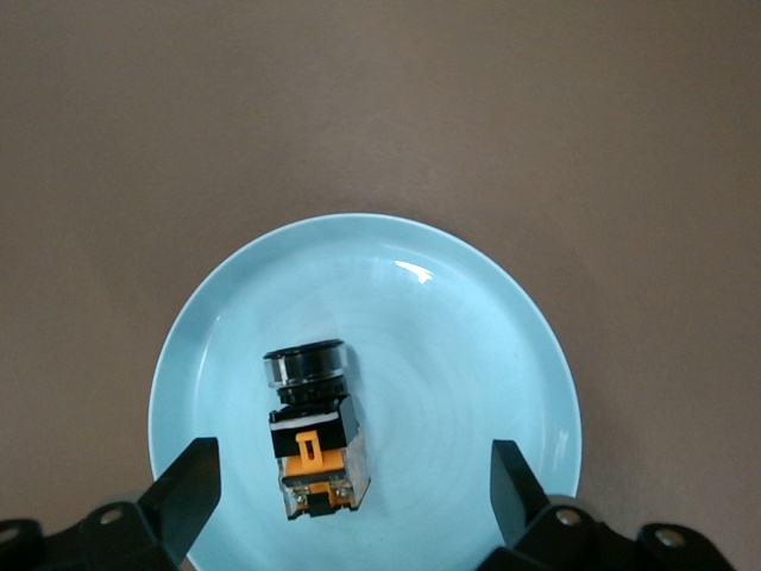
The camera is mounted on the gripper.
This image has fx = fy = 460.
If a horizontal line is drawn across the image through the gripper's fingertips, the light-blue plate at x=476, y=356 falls above it.
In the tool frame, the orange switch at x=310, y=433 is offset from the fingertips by 0.018 m left, 0.005 m up and 0.016 m forward.
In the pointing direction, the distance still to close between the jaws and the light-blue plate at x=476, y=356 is 0.040 m.
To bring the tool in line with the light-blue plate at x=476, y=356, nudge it right.
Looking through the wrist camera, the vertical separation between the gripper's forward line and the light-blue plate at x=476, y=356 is 0.030 m up.
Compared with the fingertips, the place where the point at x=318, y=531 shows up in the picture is lower.
